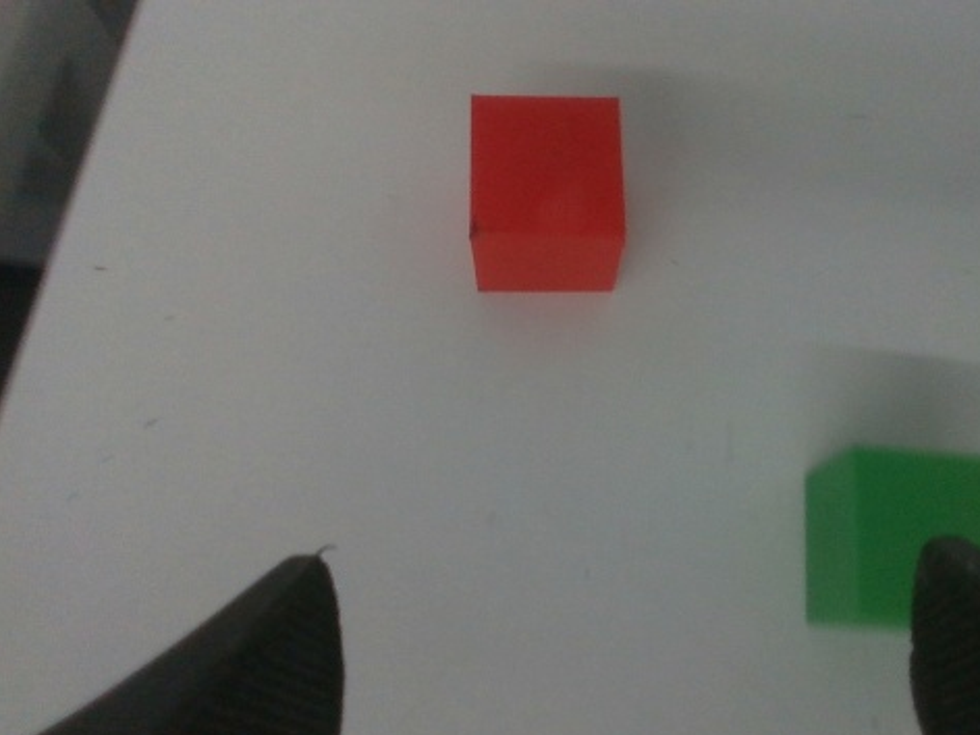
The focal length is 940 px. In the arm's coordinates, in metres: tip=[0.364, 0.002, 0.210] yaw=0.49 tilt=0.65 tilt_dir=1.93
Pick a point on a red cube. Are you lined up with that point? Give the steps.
Red cube: at (547, 154)
Going straight down, the gripper lands at: (564, 620)
Offset right in the image ≈ -0.003 m
Offset up in the image ≈ 0.141 m
Image right, in the arm's axes = (cos(yaw), sin(yaw)) = (cos(0.49), sin(0.49)) = (0.882, 0.471)
Image up, in the arm's axes = (-sin(yaw), cos(yaw)) = (-0.471, 0.882)
Move = offset right × image right + offset up × image up = -0.003 × (0.882, 0.471) + 0.141 × (-0.471, 0.882) = (-0.069, 0.123) m
Goal = tip + move = (0.364, 0.002) + (-0.069, 0.123) = (0.295, 0.125) m
Distance to move = √((-0.069)² + 0.123²) = 0.141 m
Lined up (within 0.02 m)? 0.141 ≥ 0.02, so no
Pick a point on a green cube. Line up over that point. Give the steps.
Green cube: at (893, 497)
Going straight down, the gripper lands at: (564, 620)
Offset right in the image ≈ 0.095 m
Offset up in the image ≈ 0.031 m
Image right, in the arm's axes = (cos(yaw), sin(yaw)) = (cos(0.49), sin(0.49)) = (0.882, 0.471)
Image up, in the arm's axes = (-sin(yaw), cos(yaw)) = (-0.471, 0.882)
Move = offset right × image right + offset up × image up = 0.095 × (0.882, 0.471) + 0.031 × (-0.471, 0.882) = (0.069, 0.072) m
Goal = tip + move = (0.364, 0.002) + (0.069, 0.072) = (0.433, 0.074) m
Distance to move = √(0.069² + 0.072²) = 0.100 m
Lined up to begin with (within 0.02 m)? 0.100 ≥ 0.02, so no
